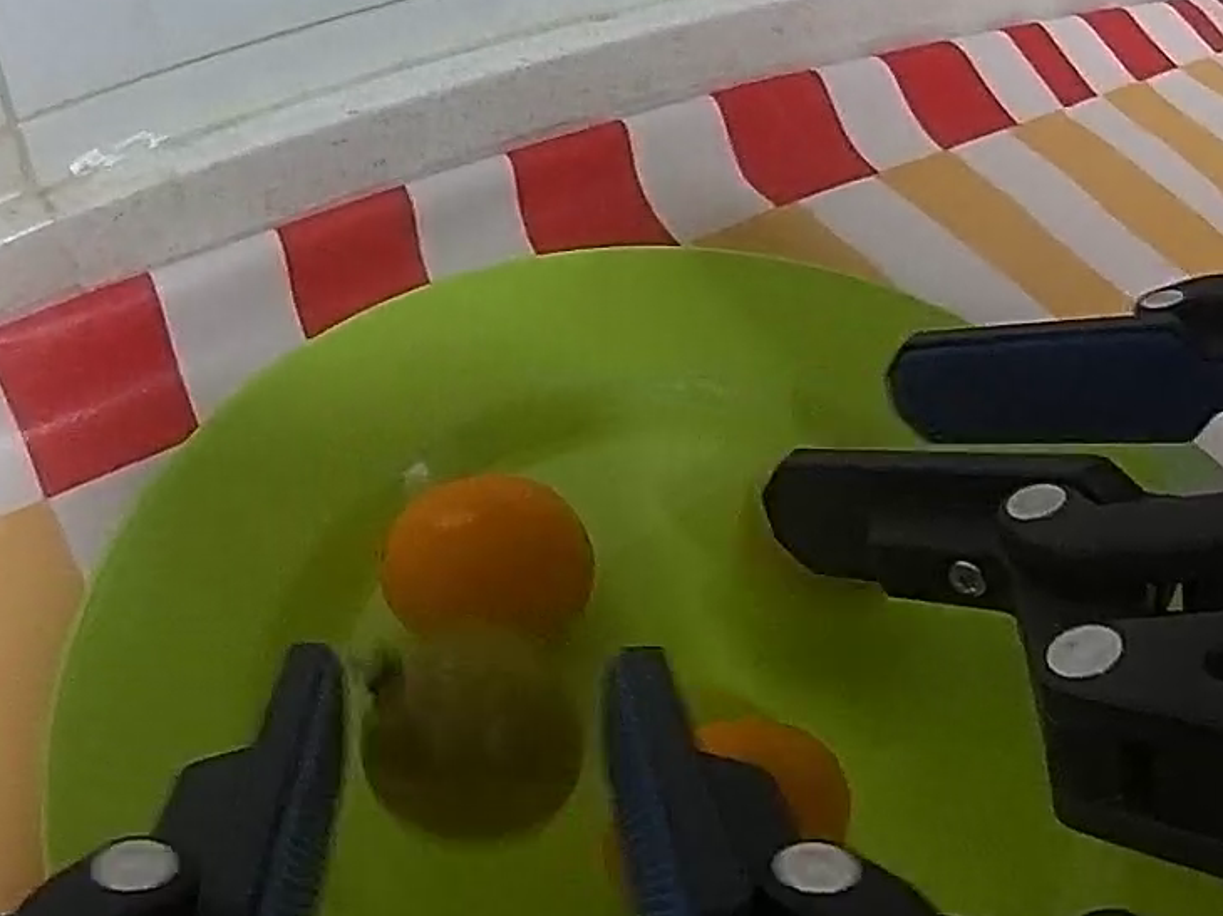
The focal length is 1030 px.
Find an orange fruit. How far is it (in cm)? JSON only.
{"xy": [500, 551], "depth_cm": 16.5}
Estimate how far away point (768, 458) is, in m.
0.202
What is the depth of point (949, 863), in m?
0.146
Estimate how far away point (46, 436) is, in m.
0.218
